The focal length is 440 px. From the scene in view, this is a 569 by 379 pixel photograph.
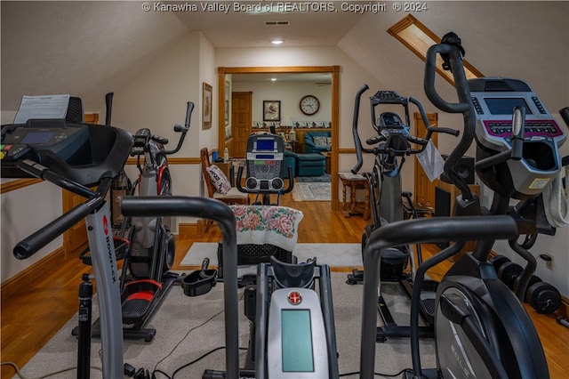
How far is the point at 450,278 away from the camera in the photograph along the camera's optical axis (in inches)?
69.7

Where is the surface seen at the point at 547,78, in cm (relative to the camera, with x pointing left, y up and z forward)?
(-163, 69, 270)

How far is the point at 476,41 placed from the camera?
303 centimetres

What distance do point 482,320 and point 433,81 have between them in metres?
0.83

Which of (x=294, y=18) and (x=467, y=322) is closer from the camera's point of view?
(x=467, y=322)

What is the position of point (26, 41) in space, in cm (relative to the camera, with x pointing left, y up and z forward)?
(156, 89, 263)

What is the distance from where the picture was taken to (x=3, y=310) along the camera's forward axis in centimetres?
292

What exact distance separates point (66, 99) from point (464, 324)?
5.15ft

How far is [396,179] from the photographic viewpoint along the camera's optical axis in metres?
3.02

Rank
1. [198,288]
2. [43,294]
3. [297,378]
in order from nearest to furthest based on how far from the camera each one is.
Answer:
[297,378]
[198,288]
[43,294]

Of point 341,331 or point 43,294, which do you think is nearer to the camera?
point 341,331

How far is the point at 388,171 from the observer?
10.0ft

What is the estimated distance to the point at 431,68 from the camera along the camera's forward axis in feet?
4.90

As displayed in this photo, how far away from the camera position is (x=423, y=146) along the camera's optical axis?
9.86 feet

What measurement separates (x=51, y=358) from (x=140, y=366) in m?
0.49

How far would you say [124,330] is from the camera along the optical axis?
2.58 m

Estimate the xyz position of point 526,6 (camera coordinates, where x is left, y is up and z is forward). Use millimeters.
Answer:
(-1349, 1017, 2432)

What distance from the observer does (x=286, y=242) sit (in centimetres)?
304

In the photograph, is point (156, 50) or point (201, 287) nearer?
point (201, 287)

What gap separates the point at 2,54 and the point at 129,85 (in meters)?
2.32

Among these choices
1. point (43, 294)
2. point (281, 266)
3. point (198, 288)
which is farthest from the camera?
point (43, 294)

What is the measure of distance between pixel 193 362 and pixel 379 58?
398cm

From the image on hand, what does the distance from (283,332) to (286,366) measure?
0.11 meters
